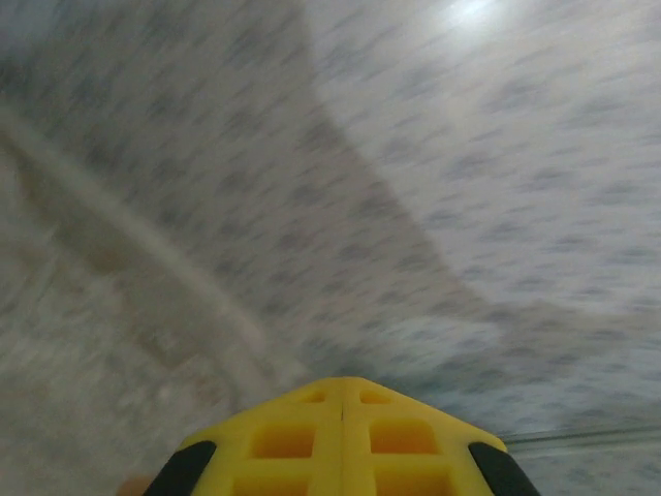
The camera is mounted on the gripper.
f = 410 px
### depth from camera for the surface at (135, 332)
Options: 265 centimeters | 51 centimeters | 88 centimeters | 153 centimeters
51 centimeters

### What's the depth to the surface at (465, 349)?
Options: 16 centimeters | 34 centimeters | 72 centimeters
72 centimeters

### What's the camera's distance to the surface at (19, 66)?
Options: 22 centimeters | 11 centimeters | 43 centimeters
43 centimeters

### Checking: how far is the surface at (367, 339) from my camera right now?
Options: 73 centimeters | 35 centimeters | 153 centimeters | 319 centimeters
73 centimeters

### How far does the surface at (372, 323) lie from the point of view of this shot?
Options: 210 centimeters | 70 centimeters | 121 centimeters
70 centimeters

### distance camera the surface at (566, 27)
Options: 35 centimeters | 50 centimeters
35 centimeters

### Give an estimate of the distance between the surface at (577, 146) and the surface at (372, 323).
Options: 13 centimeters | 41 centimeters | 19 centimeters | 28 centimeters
41 centimeters

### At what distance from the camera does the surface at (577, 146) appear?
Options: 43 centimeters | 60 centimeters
43 centimeters

